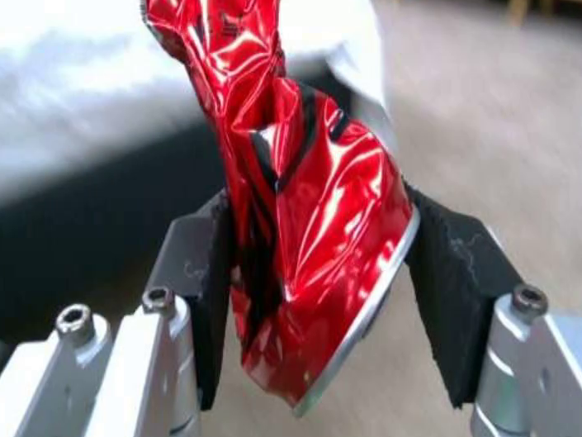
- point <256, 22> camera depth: 109mm
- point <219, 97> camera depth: 105mm
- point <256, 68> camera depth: 107mm
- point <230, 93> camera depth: 105mm
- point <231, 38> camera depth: 106mm
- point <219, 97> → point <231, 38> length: 13mm
